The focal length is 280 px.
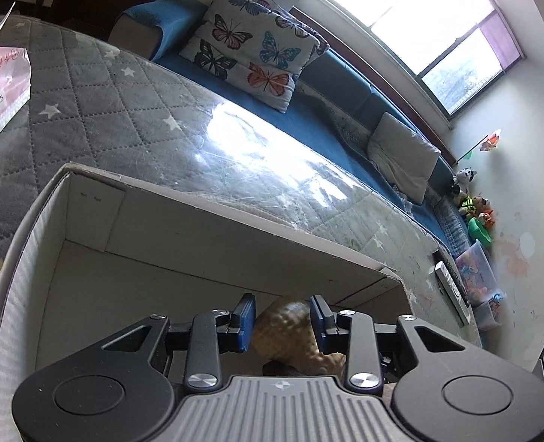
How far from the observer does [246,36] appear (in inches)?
44.80

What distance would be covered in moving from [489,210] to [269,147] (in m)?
2.288

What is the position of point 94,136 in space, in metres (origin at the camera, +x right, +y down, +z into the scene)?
(-0.164, -0.079, 0.209)

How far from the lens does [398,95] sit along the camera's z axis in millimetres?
1944

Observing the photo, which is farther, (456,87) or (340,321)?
(456,87)

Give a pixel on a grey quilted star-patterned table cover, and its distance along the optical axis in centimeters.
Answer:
(114, 94), 25.2 centimeters

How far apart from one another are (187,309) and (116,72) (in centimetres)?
30.3

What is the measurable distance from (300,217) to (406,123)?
186.3 centimetres

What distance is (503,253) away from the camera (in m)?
1.576

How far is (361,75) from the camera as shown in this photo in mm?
1639

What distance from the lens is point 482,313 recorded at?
4.527 ft

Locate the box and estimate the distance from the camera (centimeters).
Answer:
(207, 202), 14.9 centimeters

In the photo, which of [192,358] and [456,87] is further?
[456,87]

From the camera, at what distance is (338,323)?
0.360ft

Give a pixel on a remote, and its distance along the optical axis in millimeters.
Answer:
[450,288], 488 millimeters

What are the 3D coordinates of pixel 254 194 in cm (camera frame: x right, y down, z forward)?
(-1.9, -2.8, 29.9)

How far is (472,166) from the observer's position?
2066mm

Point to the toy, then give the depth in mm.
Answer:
[286, 330], 143 mm

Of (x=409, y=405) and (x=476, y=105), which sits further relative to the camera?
(x=476, y=105)

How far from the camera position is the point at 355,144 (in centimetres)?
177.2

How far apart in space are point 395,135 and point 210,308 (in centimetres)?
188.1
